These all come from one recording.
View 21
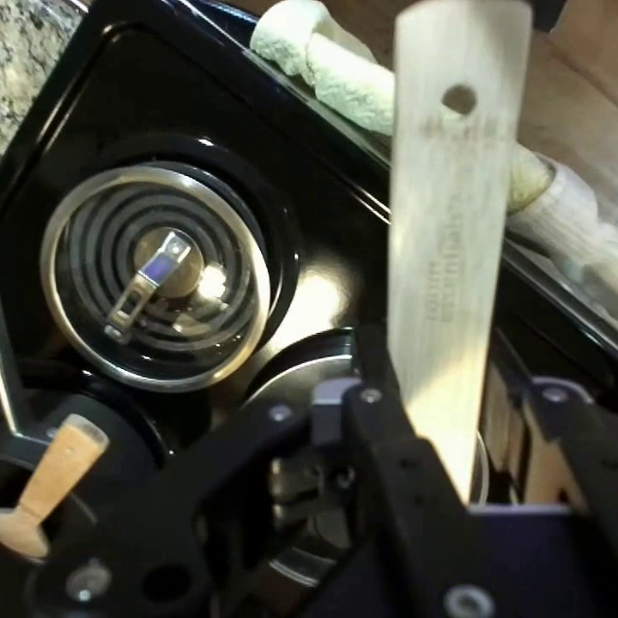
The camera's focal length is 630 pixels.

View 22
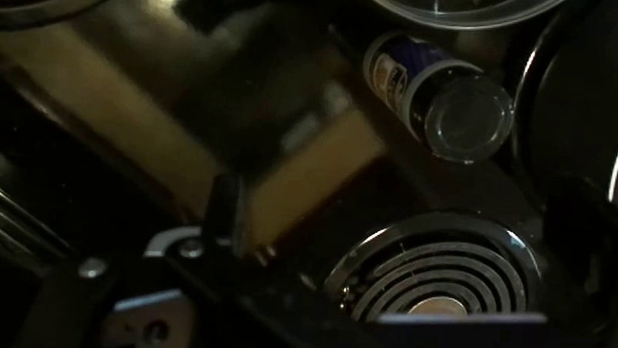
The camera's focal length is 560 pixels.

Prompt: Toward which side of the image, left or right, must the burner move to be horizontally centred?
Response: left

